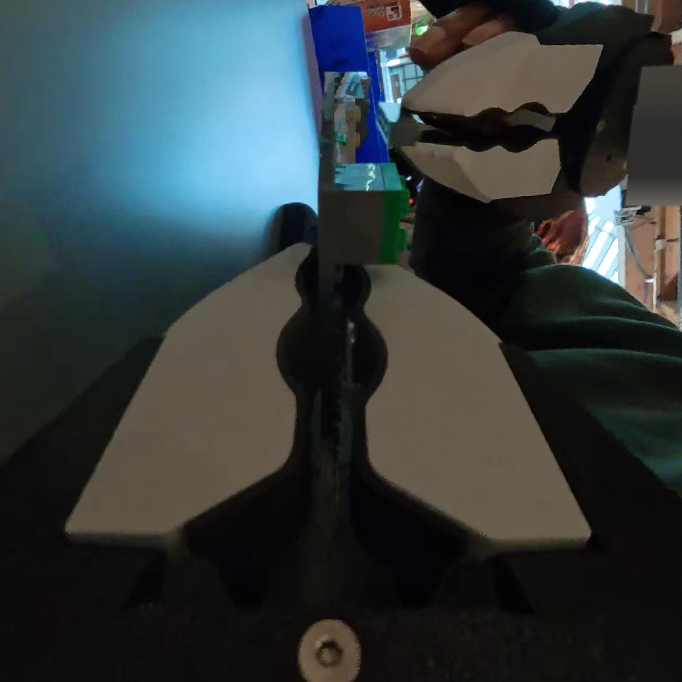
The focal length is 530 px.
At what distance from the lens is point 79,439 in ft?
0.250

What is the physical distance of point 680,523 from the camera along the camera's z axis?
0.224ft

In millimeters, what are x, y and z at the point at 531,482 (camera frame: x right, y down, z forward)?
(25, 18, 72)

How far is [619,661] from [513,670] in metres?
0.013

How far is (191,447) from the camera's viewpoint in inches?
2.97

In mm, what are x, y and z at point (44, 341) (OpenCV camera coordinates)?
(-71, -1, 126)

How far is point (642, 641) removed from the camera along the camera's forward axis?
0.058m

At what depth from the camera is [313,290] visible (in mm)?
123

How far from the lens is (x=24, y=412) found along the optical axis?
0.119 metres

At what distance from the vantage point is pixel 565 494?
71 mm

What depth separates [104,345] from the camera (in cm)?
15.0

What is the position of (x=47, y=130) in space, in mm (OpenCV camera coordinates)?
(-76, -55, 131)

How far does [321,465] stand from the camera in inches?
5.60
